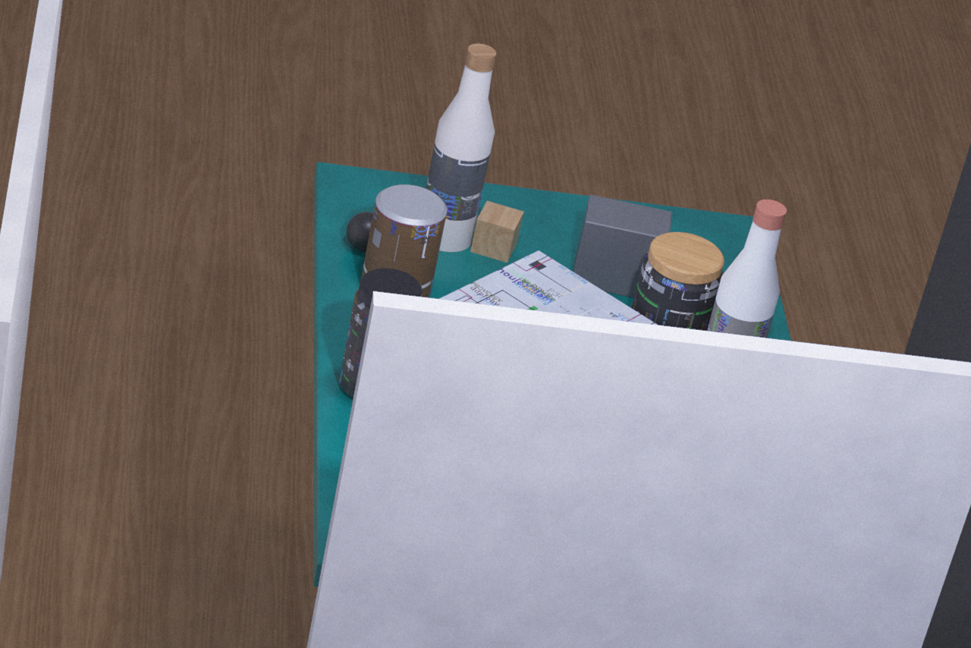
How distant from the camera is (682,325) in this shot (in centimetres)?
289.7

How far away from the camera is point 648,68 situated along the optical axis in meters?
5.243

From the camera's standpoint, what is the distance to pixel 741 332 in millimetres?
2841

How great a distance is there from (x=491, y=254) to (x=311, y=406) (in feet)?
3.883

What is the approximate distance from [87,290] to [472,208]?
1.434 m

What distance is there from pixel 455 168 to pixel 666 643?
707 millimetres

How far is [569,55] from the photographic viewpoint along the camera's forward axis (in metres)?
5.230

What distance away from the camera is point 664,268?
2872mm

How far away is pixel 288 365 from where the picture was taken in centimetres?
427.1

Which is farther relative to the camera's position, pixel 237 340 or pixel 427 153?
pixel 427 153

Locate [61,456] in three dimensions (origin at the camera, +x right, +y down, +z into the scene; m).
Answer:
(-0.595, 0.186, 3.994)

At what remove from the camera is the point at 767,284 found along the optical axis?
9.251 feet

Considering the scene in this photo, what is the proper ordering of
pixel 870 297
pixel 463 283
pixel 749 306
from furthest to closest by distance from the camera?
pixel 870 297, pixel 463 283, pixel 749 306

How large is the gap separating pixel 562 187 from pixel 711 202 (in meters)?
0.263

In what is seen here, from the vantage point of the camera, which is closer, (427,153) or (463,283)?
(463,283)

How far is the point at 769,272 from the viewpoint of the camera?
281.8 centimetres

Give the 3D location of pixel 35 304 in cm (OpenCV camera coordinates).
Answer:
(-67.7, -2.9, 428.4)
